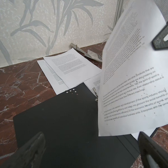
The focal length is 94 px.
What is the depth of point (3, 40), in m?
0.47
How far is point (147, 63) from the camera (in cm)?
16.2
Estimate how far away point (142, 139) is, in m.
0.09
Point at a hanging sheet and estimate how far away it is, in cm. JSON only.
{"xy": [138, 87], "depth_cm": 17.0}
